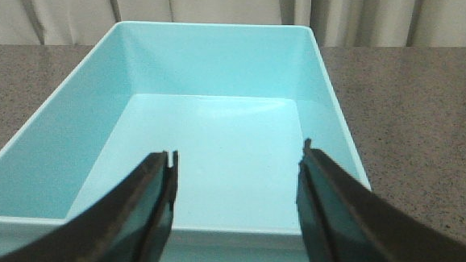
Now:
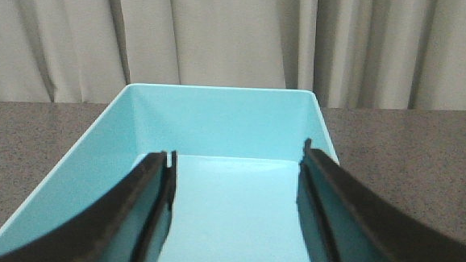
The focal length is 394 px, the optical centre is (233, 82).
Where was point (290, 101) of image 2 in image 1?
[287, 38]
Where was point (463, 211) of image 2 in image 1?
[457, 143]
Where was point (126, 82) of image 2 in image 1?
[117, 23]
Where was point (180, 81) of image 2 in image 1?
[173, 22]
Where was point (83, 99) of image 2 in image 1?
[73, 40]
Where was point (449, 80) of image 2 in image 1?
[449, 16]
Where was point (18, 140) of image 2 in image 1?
[9, 83]
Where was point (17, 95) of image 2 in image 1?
[5, 38]
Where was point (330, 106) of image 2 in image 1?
[327, 44]
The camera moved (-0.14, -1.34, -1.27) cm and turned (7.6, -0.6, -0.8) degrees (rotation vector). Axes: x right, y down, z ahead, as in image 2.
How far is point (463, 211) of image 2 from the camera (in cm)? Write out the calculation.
In image 1: (457, 143)
Lens distortion: small
With the camera's turn undone = (457, 143) rotated by (-7.6, 0.6, 0.8) degrees = (468, 202)
Parallax in y = 202 − 211 = -9 px, too small to triangulate
Depth by eye ≈ 44.4 cm
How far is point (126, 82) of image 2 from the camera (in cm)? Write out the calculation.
In image 1: (117, 23)
Lens distortion: small
With the camera's turn undone = (117, 23) rotated by (-7.6, 0.6, 0.8) degrees = (123, 74)
Parallax in y = 74 − 82 = -8 px, too small to triangulate
Depth by eye ≈ 70.7 cm
